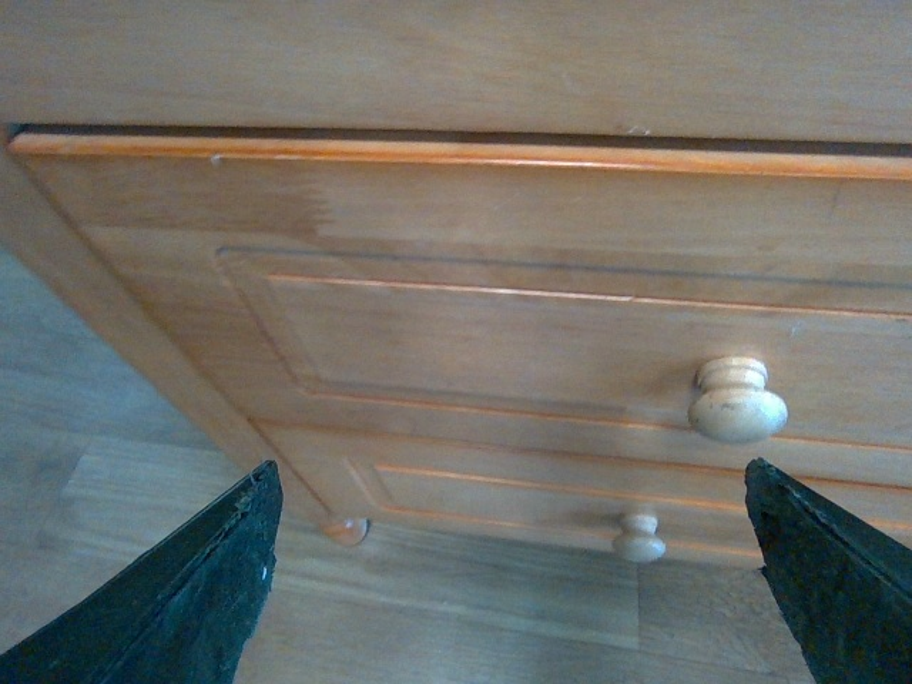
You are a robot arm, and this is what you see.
How much up or down, in tool terms, separates the jaws' aim from the wooden leg? Report lengths in m. -> down 0.279
Operator check: the wooden leg left or right of TCP? -> left
I'm aiming for the round knob seen at x=736, y=412: left or right from here? -> right
How far is it, along the gripper's heading, from the fingertips to the round knob seen at x=736, y=412? Report lengths in m. -> 0.045
